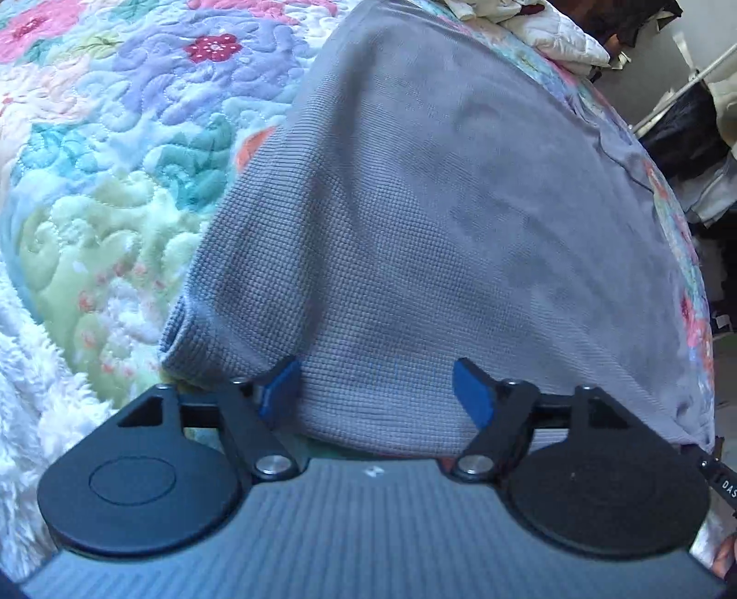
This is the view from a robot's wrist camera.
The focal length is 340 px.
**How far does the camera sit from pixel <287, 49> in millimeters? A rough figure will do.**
Roughly 231 mm

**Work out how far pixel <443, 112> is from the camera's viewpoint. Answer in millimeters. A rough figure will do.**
Roughly 271 mm

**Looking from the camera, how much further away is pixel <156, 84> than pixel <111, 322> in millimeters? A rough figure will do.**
Roughly 62 mm

